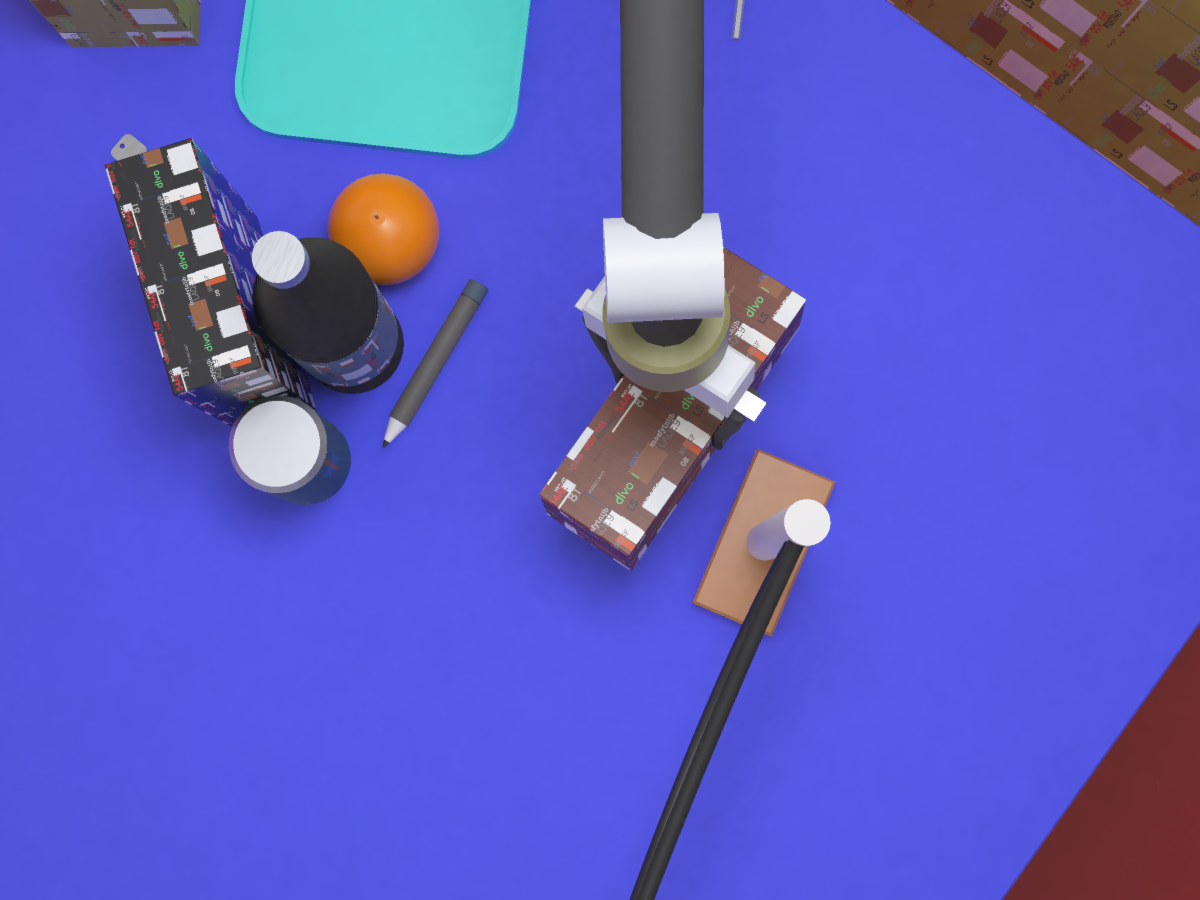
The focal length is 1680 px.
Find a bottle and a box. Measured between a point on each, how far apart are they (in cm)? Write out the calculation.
Bottle: pixel (325, 312), depth ~ 103.7 cm
Box: pixel (201, 280), depth ~ 104.9 cm
Offset in the image plane ~ 8.2 cm
Depth offset = 104.9 - 103.7 = 1.2 cm
Straight-line distance = sqrt(offset in the image plane**2 + depth offset**2) = sqrt(8.2**2 + 1.2**2) = 8.3 cm
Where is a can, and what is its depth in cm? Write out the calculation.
Pixel: (289, 450)
Opposite edges: (268, 493), (311, 408)
Apparent span = sqrt((311 - 268)**2 + (493 - 408)**2) = 95 px
Actual span ~ 6.3 cm
Depth = focal length * actual span / apparent span = 1680 * 6.3 / 95 = 111.4 cm
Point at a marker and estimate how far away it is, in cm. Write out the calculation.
Pixel: (435, 359)
Opposite edges: (383, 447), (479, 283)
Apparent span = sqrt((479 - 383)**2 + (447 - 283)**2) = 190 px
Actual span ~ 14.0 cm
Depth = focal length * actual span / apparent span = 1680 * 14.0 / 190 = 123.8 cm
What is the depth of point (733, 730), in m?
1.231
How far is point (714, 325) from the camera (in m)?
0.934
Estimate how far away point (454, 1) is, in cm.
128.3
